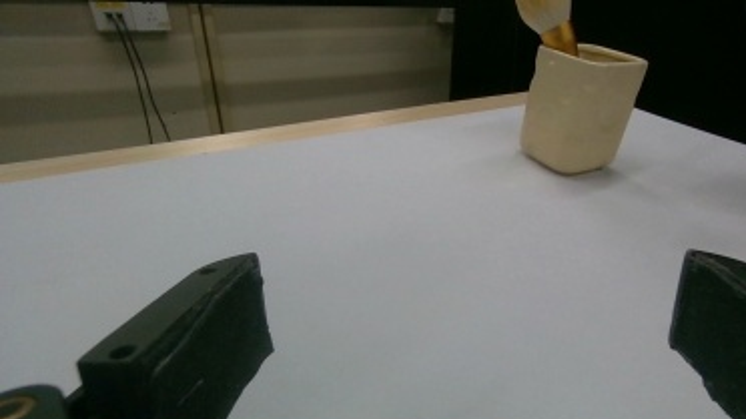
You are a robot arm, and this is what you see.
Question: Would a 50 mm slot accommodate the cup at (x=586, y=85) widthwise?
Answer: no

